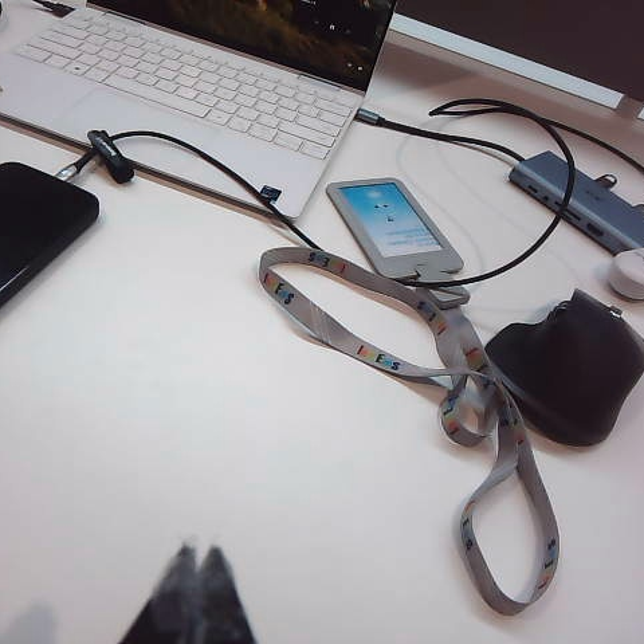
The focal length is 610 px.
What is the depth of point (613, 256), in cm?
47.7
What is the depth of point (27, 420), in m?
0.312
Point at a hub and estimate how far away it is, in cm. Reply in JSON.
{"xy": [589, 197], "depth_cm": 49.9}
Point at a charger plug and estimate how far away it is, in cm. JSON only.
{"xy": [73, 167], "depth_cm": 43.7}
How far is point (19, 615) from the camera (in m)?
0.254
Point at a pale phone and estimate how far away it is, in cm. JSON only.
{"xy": [395, 227], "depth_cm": 45.5}
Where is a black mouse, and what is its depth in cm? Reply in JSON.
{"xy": [568, 368], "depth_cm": 34.7}
